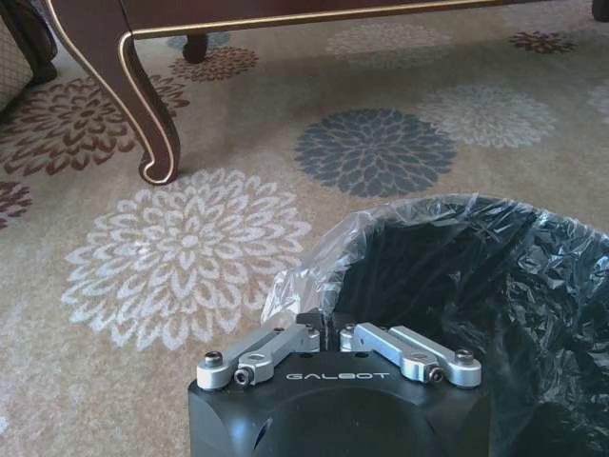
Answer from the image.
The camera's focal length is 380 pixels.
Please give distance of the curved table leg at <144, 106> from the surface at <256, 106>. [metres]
about 0.416 metres
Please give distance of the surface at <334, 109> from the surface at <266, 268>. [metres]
about 0.578 metres
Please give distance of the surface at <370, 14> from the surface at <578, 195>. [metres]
about 0.537 metres
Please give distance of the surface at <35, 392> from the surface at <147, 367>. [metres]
about 0.155 metres
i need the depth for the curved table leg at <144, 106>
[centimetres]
about 71.3 centimetres
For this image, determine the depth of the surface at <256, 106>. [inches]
about 42.3 inches
